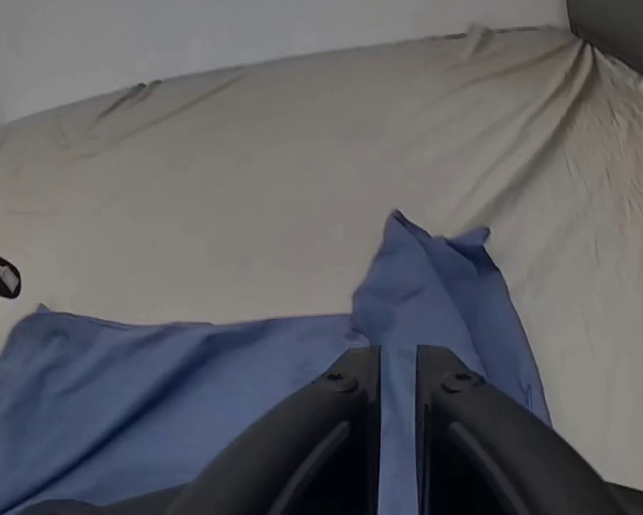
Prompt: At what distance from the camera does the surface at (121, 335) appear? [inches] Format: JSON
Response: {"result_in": 18.4}

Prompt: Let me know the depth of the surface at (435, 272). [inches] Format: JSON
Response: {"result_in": 16.2}

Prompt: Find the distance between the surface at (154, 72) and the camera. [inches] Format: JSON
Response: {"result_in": 51.0}

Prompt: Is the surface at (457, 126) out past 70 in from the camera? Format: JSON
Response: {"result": false}

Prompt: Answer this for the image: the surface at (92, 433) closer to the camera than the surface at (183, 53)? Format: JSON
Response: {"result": true}

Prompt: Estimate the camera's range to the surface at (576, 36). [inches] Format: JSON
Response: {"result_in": 36.2}

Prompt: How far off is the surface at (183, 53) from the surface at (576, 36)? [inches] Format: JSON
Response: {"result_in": 43.3}

